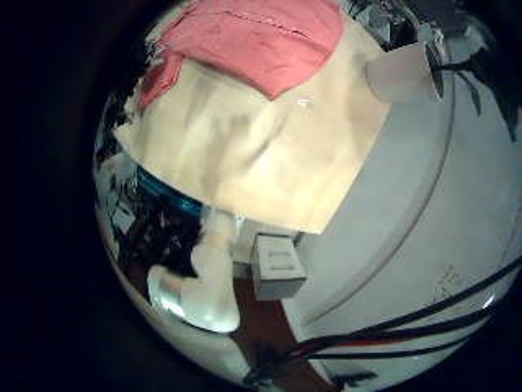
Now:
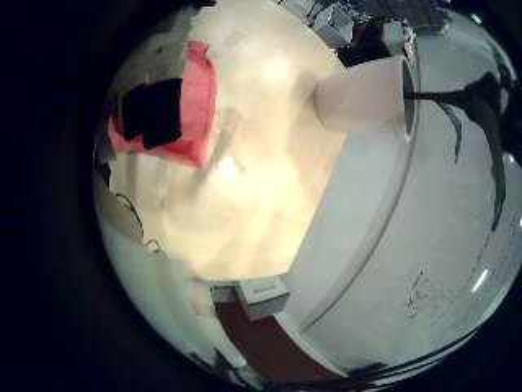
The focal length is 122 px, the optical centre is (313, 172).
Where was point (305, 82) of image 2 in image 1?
[358, 58]
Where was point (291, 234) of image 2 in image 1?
[335, 186]
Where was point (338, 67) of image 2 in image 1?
[382, 52]
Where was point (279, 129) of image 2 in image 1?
[340, 86]
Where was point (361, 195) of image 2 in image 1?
[399, 180]
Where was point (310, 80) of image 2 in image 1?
[362, 58]
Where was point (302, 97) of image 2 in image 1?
[356, 67]
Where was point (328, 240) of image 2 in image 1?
[360, 225]
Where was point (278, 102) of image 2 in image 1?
[340, 67]
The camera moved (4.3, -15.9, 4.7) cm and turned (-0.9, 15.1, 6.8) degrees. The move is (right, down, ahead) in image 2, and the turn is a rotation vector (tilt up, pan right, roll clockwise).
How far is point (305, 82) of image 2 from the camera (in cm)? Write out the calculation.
Match in image 1: (358, 58)
Lens distortion: too large to triangulate
Estimated depth ≈ 26.0 cm
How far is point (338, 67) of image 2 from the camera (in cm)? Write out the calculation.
Match in image 1: (382, 52)
Lens distortion: too large to triangulate
Estimated depth ≈ 30.6 cm
